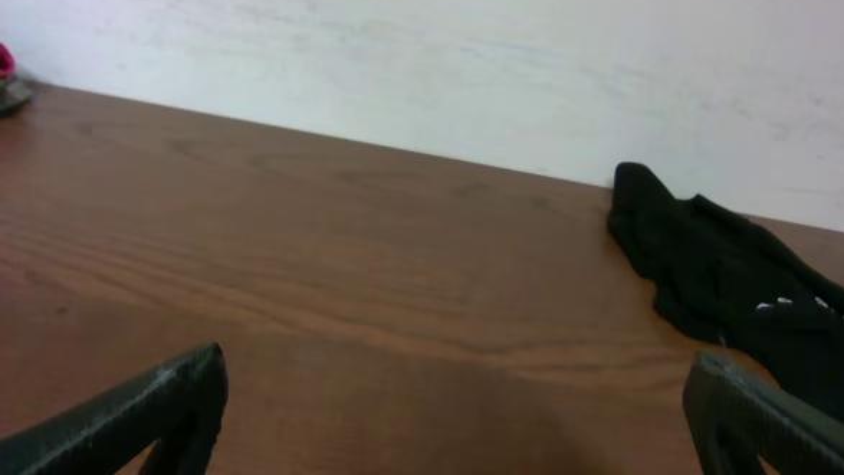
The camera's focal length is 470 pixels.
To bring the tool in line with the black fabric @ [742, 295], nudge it right.
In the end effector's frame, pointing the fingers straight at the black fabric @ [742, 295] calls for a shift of 263 mm to the right and 175 mm down.
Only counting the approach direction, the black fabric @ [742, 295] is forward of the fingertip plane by 288 mm.
